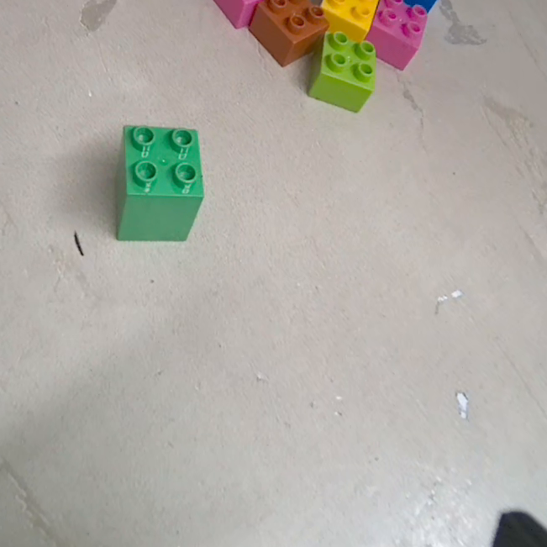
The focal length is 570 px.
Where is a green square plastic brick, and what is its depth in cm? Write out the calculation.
Pixel: (161, 179)
Edge pixels: (159, 240), (165, 127)
Apparent size = √((165 - 159)² + (240 - 127)²) = 113 px
Actual size ≈ 4.6 cm
Depth = focal length · actual size / apparent size = 570 · 4.6 / 113 = 23.2 cm
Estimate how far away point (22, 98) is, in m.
0.270
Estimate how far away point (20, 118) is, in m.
0.265
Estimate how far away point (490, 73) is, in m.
0.375
